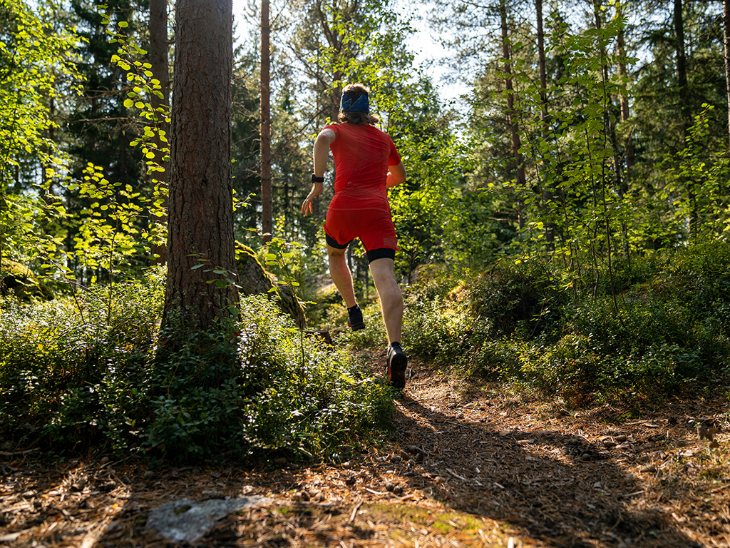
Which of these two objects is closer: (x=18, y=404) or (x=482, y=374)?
(x=18, y=404)

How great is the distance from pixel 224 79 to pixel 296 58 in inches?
507

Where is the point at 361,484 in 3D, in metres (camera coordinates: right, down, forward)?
(-0.02, 1.05, 2.07)

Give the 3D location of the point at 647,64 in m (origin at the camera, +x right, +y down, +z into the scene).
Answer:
(8.45, -6.26, 12.35)

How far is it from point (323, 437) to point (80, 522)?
3.88 feet

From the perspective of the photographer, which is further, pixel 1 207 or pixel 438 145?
pixel 438 145

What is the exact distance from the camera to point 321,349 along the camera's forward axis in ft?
11.9

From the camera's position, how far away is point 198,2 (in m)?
3.19

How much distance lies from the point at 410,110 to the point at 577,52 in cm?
491

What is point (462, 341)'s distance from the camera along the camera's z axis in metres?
5.14

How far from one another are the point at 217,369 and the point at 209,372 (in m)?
0.07

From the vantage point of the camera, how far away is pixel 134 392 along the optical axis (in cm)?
229

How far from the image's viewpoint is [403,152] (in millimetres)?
8258

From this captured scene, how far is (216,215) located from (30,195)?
879cm

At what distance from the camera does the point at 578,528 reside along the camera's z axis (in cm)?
165

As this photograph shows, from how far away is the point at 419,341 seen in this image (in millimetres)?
5527

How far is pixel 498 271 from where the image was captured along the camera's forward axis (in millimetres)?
5973

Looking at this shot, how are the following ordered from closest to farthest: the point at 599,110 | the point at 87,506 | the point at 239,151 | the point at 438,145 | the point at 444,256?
the point at 87,506 → the point at 599,110 → the point at 438,145 → the point at 444,256 → the point at 239,151

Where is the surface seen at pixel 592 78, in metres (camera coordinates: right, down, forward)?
(2.08, -1.78, 3.77)

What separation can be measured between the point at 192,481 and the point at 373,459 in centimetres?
98

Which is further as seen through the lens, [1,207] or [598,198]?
[1,207]

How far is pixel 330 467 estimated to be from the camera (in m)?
2.24

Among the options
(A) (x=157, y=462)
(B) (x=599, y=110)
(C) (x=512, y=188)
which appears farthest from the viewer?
(C) (x=512, y=188)
